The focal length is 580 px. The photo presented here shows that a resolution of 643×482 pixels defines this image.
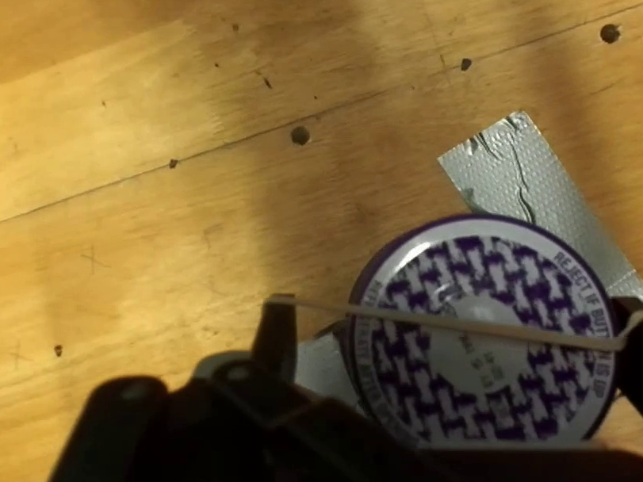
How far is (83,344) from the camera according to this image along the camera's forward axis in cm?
30.8

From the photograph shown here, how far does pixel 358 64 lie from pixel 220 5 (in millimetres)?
83

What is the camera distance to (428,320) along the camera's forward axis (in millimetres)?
145

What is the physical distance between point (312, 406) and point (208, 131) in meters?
0.23

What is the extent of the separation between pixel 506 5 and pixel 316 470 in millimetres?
270

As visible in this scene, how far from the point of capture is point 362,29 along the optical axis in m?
0.30

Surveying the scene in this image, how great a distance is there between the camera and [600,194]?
0.893 ft

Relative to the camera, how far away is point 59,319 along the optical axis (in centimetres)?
31.2

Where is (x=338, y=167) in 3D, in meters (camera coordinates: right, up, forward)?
(0.009, 0.037, 0.295)

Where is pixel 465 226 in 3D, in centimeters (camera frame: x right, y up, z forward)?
(3.7, 0.4, 14.9)

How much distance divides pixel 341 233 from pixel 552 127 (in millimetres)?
115

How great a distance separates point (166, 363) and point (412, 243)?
191 millimetres

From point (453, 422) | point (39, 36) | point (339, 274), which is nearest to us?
point (453, 422)

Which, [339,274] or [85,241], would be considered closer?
[339,274]

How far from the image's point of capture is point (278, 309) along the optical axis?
0.478 feet

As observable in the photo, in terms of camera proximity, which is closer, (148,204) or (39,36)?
(148,204)

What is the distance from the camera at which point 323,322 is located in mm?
288

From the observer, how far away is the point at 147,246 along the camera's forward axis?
0.31 m

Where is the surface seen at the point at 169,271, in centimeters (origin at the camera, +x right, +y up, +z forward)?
(-7.9, -1.6, 30.4)

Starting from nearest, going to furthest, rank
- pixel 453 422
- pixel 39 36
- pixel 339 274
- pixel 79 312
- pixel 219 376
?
1. pixel 219 376
2. pixel 453 422
3. pixel 339 274
4. pixel 79 312
5. pixel 39 36

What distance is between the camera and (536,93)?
0.28 m

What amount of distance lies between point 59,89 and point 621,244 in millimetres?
304

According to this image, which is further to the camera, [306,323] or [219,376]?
[306,323]
